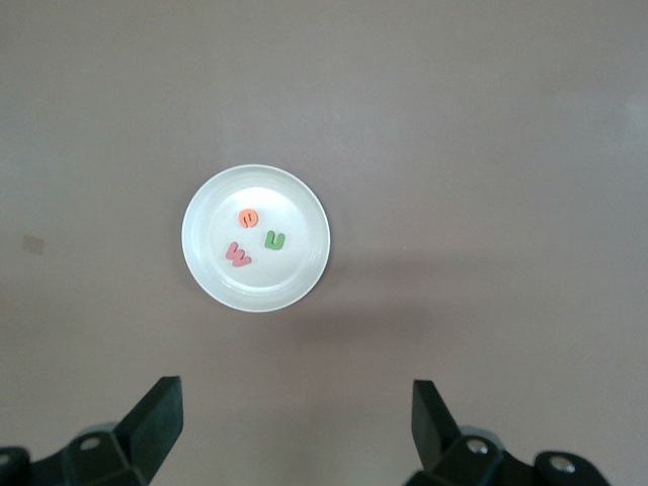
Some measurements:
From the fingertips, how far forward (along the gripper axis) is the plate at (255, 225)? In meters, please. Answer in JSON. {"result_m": 0.38}
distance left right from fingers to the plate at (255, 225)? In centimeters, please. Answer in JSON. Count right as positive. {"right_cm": -8}
